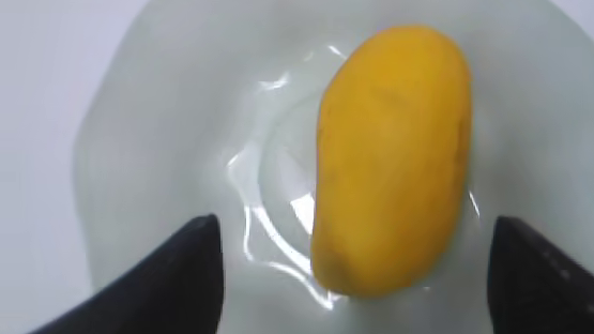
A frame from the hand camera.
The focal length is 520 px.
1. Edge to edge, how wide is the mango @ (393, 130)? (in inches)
Looks like 2.4 inches.
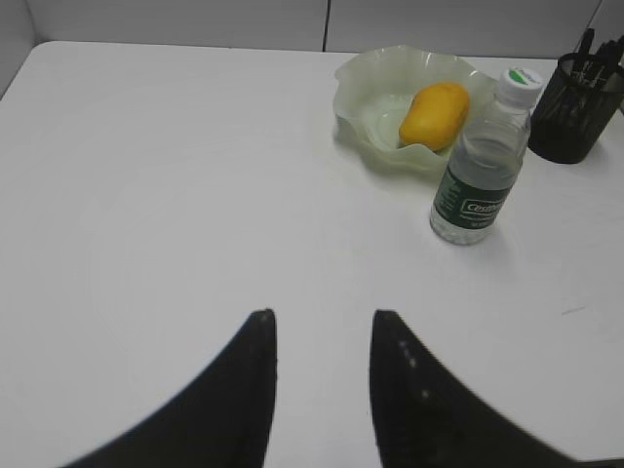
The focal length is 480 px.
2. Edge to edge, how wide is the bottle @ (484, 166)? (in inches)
Looks like 2.2 inches.
